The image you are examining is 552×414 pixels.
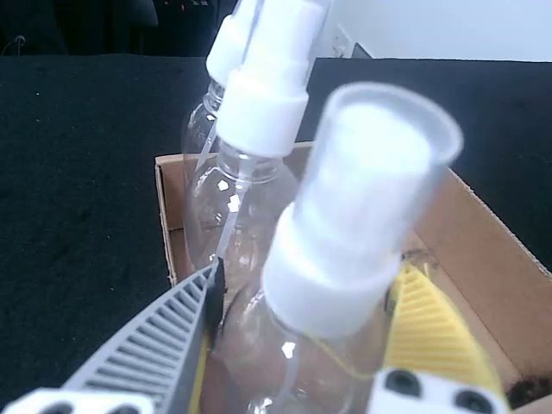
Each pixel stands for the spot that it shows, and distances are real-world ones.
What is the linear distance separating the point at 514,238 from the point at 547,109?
0.349m

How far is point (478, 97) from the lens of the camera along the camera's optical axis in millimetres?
438

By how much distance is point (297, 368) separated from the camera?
10.0 cm

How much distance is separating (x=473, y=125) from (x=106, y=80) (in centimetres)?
35.5

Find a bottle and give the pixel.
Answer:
(335, 259)

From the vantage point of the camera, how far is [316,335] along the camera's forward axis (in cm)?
9.7

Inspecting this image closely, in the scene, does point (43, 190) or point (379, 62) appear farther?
point (379, 62)

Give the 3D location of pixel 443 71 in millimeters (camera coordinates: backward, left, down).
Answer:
(-475, -216, -158)

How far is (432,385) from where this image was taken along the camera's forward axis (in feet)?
0.243

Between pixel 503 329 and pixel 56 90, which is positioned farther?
pixel 56 90

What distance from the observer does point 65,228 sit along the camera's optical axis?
0.771 ft

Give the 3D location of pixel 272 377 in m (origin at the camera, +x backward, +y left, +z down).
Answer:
(-0.102, -0.002, 0.046)

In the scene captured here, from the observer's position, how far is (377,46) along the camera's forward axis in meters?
1.349

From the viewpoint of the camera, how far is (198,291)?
0.357 feet

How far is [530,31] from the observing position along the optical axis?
76.5cm

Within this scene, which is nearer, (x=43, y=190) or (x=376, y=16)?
(x=43, y=190)

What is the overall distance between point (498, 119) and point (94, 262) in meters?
0.405

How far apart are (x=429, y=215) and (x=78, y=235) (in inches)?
8.25
